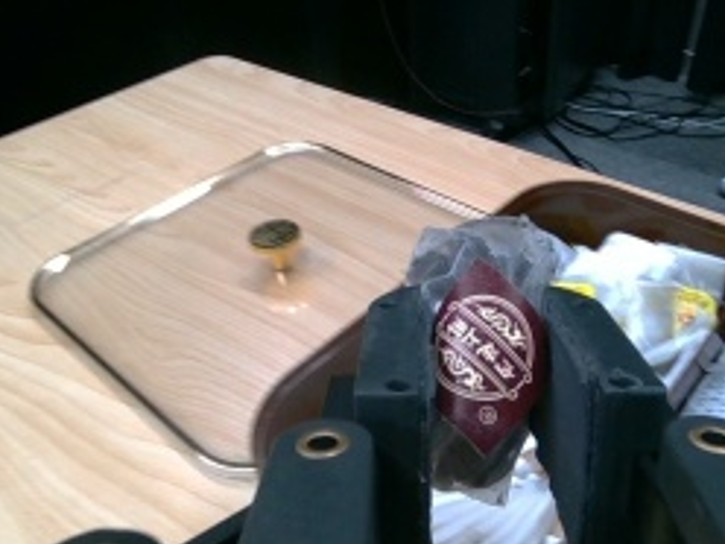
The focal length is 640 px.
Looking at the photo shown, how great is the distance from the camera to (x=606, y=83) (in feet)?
6.664

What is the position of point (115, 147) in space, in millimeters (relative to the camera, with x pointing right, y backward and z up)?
(-215, -585, 109)

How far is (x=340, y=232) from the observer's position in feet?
1.481

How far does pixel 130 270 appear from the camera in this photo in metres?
0.440

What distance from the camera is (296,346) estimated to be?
1.208 feet

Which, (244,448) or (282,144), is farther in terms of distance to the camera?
(282,144)

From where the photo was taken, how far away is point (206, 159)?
1.812ft

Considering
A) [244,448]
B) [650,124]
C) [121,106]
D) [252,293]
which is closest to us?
[244,448]

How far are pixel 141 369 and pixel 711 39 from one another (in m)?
2.011

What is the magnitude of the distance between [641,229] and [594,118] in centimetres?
167.1

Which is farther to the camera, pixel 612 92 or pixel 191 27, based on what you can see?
pixel 612 92

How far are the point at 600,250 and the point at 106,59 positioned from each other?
125.7 centimetres

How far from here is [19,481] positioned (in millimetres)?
317

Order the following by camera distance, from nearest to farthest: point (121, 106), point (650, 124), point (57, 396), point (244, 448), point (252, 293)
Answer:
1. point (244, 448)
2. point (57, 396)
3. point (252, 293)
4. point (121, 106)
5. point (650, 124)

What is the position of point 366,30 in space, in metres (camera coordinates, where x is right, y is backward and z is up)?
(0.015, -1.638, 0.612)

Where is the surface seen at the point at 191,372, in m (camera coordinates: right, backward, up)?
(-0.093, -0.361, -0.056)

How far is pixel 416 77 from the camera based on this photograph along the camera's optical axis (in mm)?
1684

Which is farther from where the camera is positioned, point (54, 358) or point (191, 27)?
point (191, 27)

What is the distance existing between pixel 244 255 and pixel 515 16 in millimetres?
1353

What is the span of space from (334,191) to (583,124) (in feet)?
5.084

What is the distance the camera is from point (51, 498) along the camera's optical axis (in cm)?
30.7

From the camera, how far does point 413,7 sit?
1592 mm

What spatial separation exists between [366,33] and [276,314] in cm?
140.3
